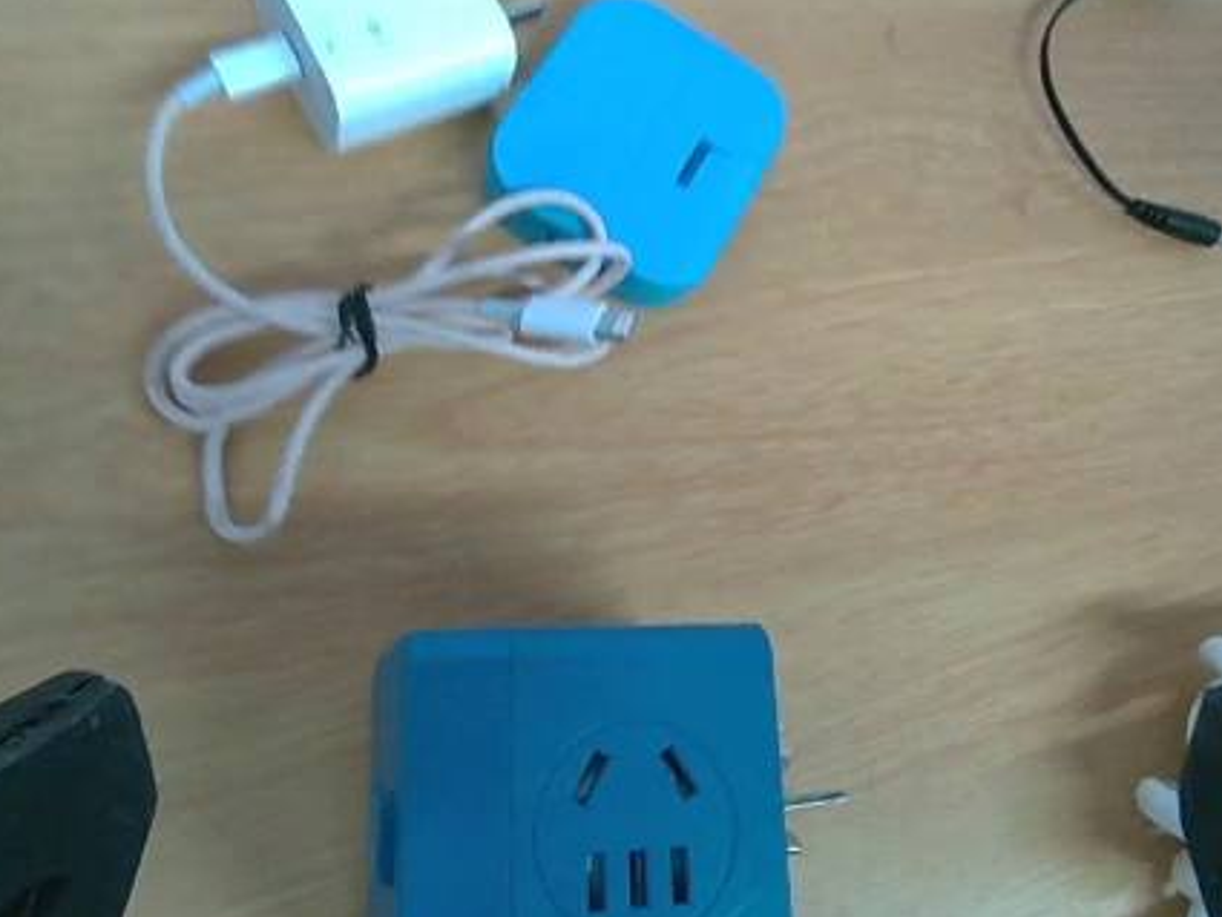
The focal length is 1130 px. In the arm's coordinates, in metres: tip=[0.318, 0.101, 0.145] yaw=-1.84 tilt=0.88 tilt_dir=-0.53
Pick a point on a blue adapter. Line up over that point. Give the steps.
Blue adapter: pixel (576, 783)
Where the gripper would land: (515, 765)
Offset right in the image ≈ 0.009 m
Offset up in the image ≈ -0.003 m
Image right, in the arm's axes = (cos(yaw), sin(yaw)) = (cos(-1.84), sin(-1.84)) = (-0.266, -0.964)
Image up, in the arm's axes = (-sin(yaw), cos(yaw)) = (0.964, -0.266)
Move = offset right × image right + offset up × image up = 0.009 × (-0.266, -0.964) + (-0.003) × (0.964, -0.266) = (-0.005, -0.008) m
New position = tip + move = (0.318, 0.101) + (-0.005, -0.008) = (0.313, 0.093) m
Length of the move = √((-0.005)² + (-0.008)²) = 0.009 m
Lined up already (within 0.02 m)? 0.009 < 0.02, so yes
